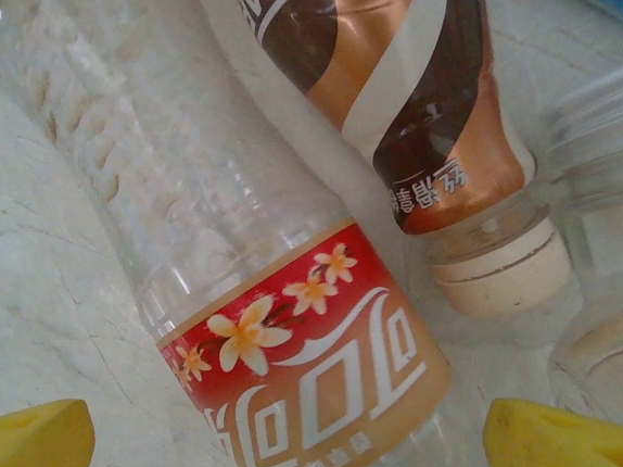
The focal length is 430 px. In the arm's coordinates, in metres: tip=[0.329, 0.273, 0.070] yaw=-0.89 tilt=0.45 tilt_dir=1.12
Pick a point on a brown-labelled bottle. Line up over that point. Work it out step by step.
Brown-labelled bottle: pixel (406, 120)
Going straight down, the gripper lands at: (288, 423)
Error right in the picture ≈ 0.025 m
Error up in the picture ≈ 0.066 m
Picture right, in the arm's axes = (cos(yaw), sin(yaw)) = (cos(-0.89), sin(-0.89)) = (0.629, -0.777)
Picture up, in the arm's axes = (-sin(yaw), cos(yaw)) = (0.777, 0.629)
Move = error right × picture right + error up × picture up = 0.025 × (0.629, -0.777) + 0.066 × (0.777, 0.629) = (0.067, 0.022) m
Goal = tip + move = (0.329, 0.273) + (0.067, 0.022) = (0.396, 0.295) m
Length of the move = √(0.067² + 0.022²) = 0.071 m
Lined up before the move (within 0.02 m)? 0.071 ≥ 0.02, so no
